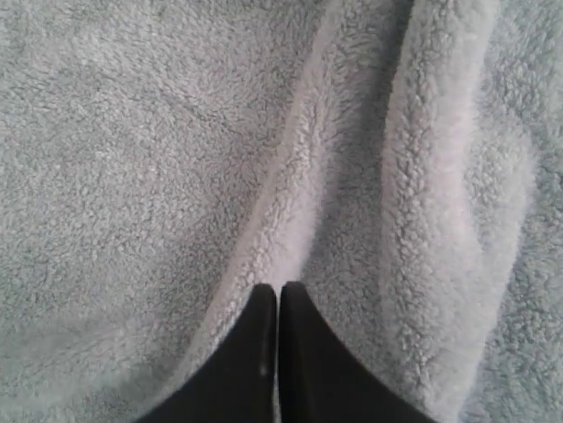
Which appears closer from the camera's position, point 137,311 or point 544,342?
point 544,342

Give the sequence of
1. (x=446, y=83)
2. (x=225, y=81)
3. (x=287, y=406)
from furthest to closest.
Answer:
1. (x=225, y=81)
2. (x=446, y=83)
3. (x=287, y=406)

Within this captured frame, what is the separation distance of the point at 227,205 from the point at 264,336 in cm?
9.5

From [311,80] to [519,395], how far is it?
0.426 feet

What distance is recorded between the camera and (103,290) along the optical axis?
0.194m

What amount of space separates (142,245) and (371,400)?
13.9 centimetres

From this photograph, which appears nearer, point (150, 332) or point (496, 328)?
point (496, 328)

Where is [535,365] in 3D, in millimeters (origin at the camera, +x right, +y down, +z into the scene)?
(84, 51, 153)

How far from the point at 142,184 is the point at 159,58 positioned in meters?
0.052

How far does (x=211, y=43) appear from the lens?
17.9cm

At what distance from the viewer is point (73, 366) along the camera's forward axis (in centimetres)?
19.8

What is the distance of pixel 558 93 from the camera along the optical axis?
0.149 m

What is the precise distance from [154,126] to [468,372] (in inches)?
5.81

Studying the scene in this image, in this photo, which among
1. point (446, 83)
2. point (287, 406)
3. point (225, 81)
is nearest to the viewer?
point (287, 406)

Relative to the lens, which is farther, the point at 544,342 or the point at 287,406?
the point at 544,342

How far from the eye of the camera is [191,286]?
0.184 meters

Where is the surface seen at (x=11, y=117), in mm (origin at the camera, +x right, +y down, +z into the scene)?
(-121, -42, 203)

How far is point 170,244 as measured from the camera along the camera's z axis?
18.5cm

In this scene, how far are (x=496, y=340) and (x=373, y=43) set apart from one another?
0.368 ft

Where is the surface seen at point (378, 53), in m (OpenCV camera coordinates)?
(0.035, -0.057, 0.162)

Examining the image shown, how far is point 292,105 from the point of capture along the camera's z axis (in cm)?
17.0

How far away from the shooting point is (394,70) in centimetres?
16.1

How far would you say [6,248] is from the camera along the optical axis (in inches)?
8.02
